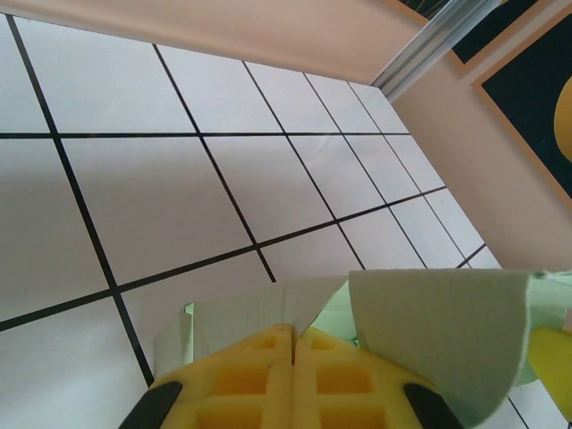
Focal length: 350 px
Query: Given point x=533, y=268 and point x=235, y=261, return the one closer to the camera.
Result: point x=235, y=261
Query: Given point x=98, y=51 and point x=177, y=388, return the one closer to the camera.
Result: point x=177, y=388
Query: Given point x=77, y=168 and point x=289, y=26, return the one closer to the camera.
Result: point x=77, y=168
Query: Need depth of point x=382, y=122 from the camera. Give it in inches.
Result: 20.2
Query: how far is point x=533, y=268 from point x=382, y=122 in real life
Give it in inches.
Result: 12.4
